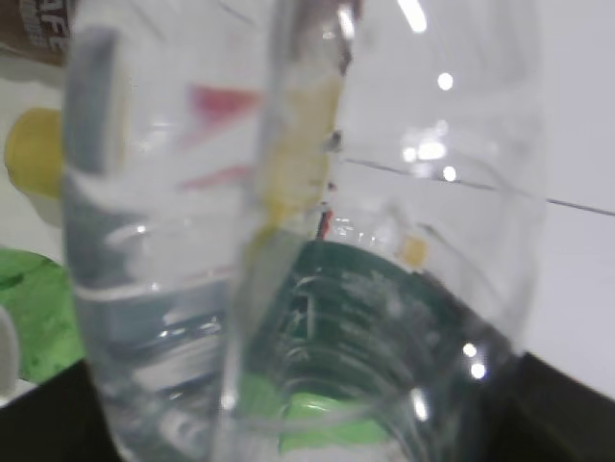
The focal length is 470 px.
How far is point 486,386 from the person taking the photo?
0.236ft

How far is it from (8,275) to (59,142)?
0.209 feet

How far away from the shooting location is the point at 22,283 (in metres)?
0.205

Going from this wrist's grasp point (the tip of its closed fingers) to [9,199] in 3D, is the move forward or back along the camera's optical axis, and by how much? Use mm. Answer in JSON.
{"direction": "forward", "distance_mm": 110}

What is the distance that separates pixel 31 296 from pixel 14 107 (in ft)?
0.288

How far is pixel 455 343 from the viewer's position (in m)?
0.087

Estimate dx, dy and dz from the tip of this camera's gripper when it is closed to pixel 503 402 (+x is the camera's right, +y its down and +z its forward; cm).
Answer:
(2.8, 0.1, -5.4)

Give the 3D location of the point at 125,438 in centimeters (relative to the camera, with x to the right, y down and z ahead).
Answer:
(-2.6, 3.2, 6.8)

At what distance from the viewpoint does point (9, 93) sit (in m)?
0.214

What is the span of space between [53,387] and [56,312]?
14.4 cm

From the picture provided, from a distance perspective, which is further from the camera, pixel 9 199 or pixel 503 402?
pixel 9 199

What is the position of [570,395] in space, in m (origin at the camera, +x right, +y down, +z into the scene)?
(0.038, 0.026, 0.069)

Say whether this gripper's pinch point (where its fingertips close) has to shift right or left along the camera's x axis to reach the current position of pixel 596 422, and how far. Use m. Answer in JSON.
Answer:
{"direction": "right", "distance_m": 0.038}

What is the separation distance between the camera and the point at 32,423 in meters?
0.063

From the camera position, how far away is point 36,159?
0.218m

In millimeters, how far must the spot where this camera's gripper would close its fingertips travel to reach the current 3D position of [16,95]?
183

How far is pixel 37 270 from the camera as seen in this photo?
0.211m

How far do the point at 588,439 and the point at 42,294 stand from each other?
20.8 centimetres

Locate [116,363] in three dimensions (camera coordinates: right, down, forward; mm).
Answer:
(-32, 25, 80)

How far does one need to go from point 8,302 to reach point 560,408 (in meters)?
0.211

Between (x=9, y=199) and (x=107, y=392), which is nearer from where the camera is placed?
(x=107, y=392)

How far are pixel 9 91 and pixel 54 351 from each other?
0.117 meters

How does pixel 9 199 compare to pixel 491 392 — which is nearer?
pixel 491 392

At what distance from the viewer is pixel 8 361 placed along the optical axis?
0.152 m

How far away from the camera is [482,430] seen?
0.224 ft
